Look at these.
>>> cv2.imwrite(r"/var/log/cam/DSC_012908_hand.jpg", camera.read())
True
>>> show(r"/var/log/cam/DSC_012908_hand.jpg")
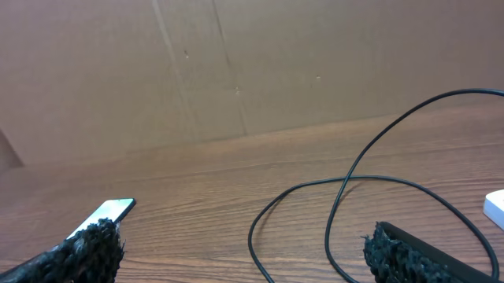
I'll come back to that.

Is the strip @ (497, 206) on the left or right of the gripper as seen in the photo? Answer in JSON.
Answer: {"answer": "right"}
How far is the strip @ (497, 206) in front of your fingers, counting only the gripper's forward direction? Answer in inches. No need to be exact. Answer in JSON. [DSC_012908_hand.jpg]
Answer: {"answer_in": 6}
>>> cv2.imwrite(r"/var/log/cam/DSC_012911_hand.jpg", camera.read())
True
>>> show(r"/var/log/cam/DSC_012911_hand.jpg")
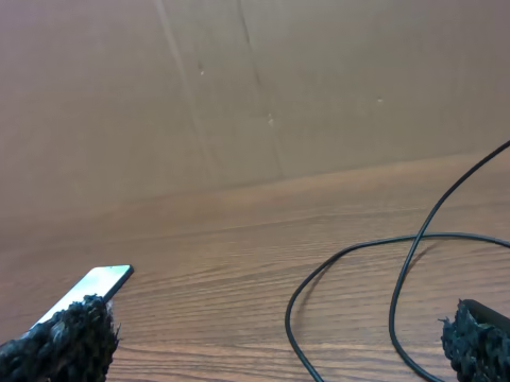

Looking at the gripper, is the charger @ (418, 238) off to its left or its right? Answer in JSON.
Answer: {"answer": "right"}
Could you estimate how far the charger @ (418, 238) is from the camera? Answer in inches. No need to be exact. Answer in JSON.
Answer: {"answer_in": 15}
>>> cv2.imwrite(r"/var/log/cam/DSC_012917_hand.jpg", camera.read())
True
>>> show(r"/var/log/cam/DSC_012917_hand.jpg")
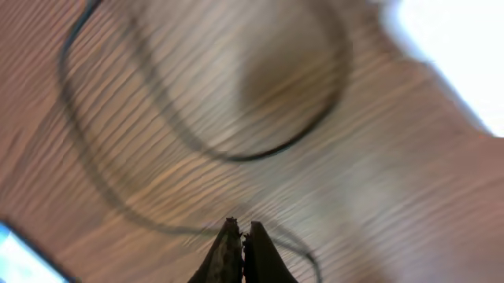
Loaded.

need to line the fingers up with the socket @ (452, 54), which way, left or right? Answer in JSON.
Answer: {"answer": "right"}
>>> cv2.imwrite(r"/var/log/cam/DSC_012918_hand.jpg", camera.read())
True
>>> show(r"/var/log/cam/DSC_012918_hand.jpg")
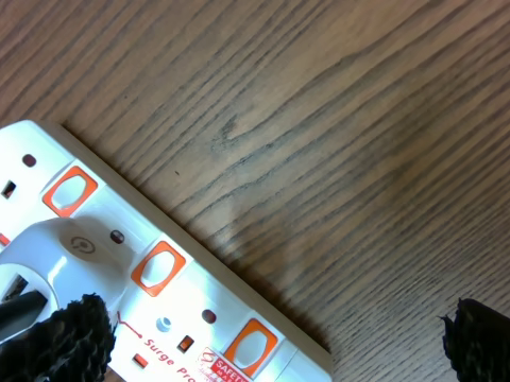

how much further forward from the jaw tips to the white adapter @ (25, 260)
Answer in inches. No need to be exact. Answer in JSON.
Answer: {"answer_in": 1}
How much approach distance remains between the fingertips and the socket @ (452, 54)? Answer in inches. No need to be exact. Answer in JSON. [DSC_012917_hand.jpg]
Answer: {"answer_in": 5}
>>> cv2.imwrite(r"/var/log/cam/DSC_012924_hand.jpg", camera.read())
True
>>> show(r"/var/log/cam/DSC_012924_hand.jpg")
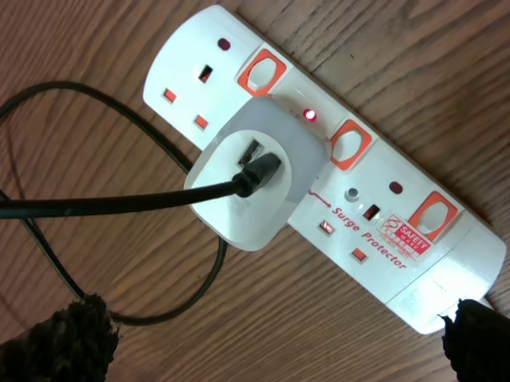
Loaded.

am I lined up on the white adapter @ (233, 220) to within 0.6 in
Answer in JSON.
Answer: {"answer": false}
